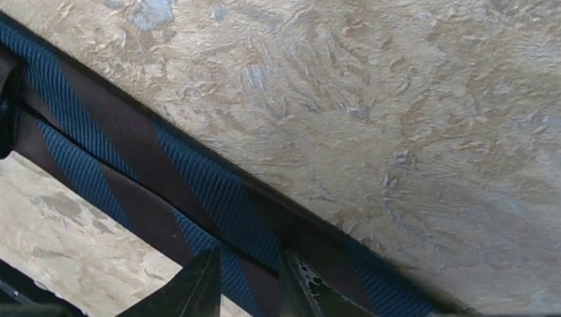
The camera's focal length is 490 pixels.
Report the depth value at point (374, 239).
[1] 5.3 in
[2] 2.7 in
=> 1
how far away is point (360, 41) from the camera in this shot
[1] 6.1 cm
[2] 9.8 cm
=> 2
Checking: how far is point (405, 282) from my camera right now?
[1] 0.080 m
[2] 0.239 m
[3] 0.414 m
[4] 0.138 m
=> 4
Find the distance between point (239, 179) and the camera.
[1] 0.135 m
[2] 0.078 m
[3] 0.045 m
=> 1
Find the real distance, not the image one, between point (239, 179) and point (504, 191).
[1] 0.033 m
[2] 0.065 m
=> 2
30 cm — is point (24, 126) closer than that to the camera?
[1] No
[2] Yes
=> 2
